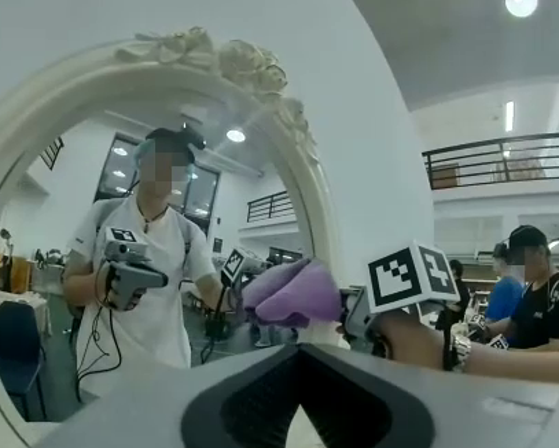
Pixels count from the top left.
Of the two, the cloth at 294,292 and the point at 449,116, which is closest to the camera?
the cloth at 294,292
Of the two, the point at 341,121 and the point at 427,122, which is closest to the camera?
the point at 341,121
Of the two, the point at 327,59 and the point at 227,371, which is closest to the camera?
the point at 227,371
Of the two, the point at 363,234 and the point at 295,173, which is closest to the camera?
the point at 295,173
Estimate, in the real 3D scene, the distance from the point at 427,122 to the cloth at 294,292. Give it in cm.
510.1 centimeters
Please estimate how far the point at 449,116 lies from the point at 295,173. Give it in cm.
499.1 centimeters
